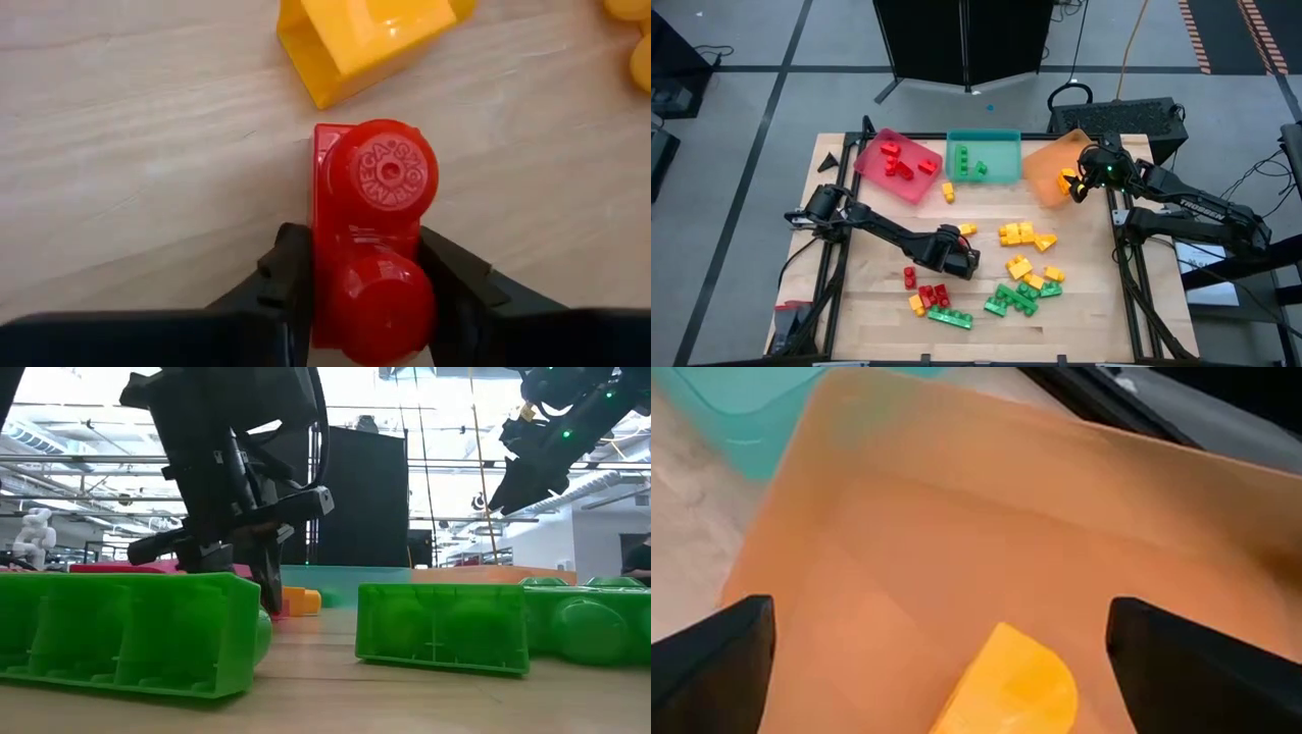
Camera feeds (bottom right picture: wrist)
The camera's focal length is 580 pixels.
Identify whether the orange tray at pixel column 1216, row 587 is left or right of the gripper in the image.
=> Right
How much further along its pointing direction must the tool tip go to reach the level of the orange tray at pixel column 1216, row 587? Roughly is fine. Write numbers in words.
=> Sixteen centimetres
